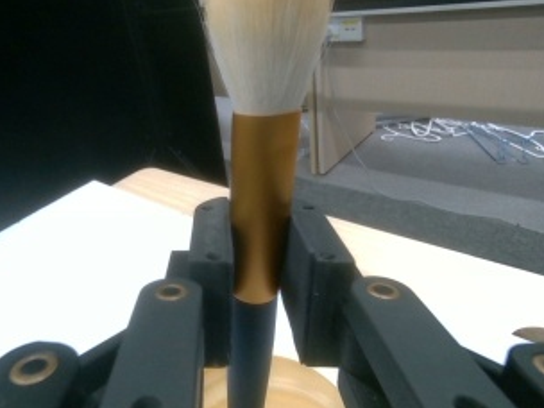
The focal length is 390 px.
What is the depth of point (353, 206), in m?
1.72
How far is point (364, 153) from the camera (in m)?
2.12
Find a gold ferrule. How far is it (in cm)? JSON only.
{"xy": [263, 135], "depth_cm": 8.5}
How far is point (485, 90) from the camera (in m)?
1.35
